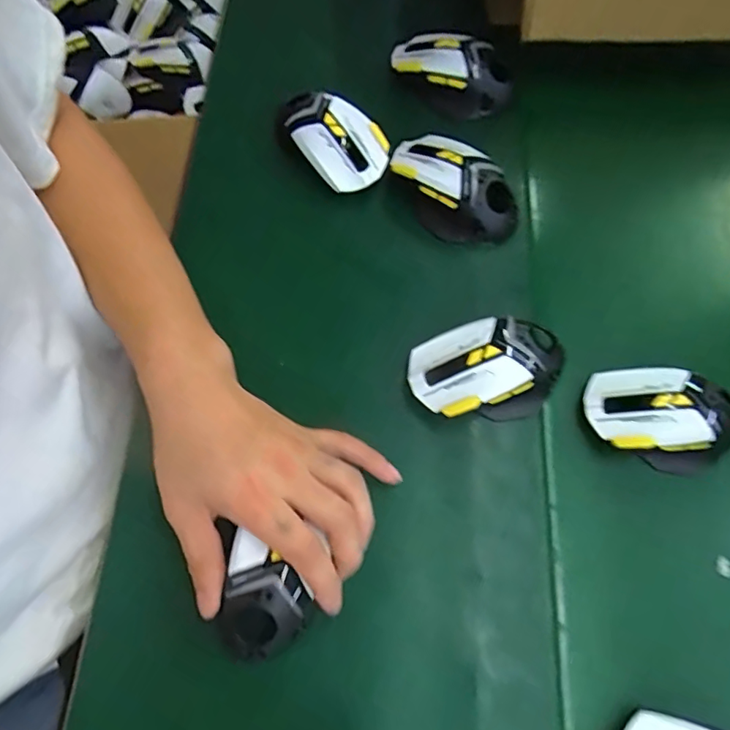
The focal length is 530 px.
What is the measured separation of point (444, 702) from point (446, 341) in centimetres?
23.2

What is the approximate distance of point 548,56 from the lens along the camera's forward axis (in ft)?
1.524

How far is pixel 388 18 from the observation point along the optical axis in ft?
1.913

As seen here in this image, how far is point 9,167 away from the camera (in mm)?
298

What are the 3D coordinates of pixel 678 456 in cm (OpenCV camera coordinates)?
(22.6, 6.6, 38.5)

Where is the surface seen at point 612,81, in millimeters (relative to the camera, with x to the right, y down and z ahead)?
(235, -269, 506)

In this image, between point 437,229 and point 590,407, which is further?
point 437,229

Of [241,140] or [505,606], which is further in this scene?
[241,140]

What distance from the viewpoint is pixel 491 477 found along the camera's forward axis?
1.242ft

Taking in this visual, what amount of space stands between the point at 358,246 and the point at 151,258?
0.544ft

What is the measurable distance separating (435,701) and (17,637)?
260 millimetres

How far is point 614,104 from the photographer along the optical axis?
0.535 m

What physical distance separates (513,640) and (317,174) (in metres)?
0.383

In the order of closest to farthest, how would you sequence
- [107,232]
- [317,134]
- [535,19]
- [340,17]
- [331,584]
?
[331,584] → [107,232] → [317,134] → [535,19] → [340,17]

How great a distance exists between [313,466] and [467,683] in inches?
6.54

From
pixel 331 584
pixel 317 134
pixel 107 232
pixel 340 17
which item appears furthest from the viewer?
pixel 340 17

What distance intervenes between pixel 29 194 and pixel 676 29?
0.492m

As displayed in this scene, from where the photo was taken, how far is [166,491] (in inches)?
13.31

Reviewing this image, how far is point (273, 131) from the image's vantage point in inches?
18.21

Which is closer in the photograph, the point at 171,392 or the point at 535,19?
the point at 171,392

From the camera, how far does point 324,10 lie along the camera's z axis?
25.11 inches

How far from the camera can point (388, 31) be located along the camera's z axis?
0.586 metres

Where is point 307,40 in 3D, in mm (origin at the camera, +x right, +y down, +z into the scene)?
(-74, -418, 687)
